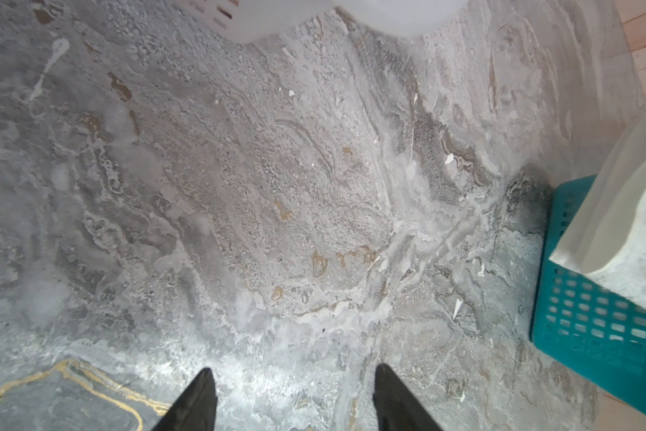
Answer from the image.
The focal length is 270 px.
Tell me whether the teal basket at [592, 329] is left or right of the end effector.
Answer: Right
what correction lines the end effector up with the white basket at [247, 11]? horizontal and vertical
Answer: Left: 1.6 cm / up: 11.1 cm
How far does the hand need to go straight ahead to be even with the white basket at [247, 11]?
Answer: 6.2 cm
Along the approach direction, how far is the teal basket at [592, 329] past the fingertips?
Answer: 14.7 cm
